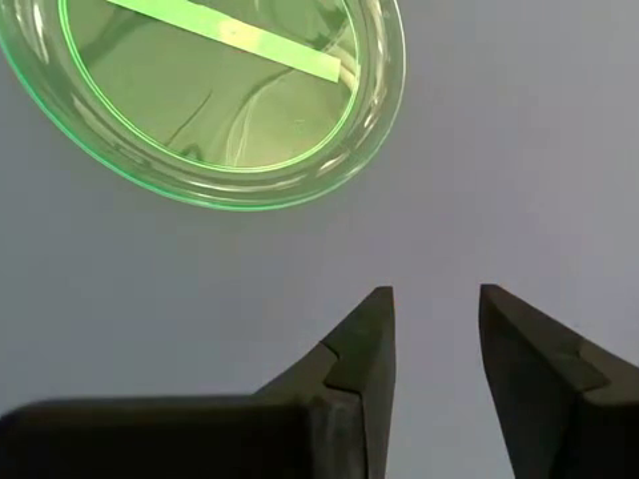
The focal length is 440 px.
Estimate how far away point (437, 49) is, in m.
0.24
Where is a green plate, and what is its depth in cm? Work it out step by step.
Location: (217, 93)
Edges: (37, 105), (398, 105)
Span in the image = 398 - 37 = 361 px
True span: about 15.0 cm
Distance from the camera = focal length * true span / span in the image = 440 * 15.0 / 361 = 18.3 cm
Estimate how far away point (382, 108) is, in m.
0.22
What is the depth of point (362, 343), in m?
0.07
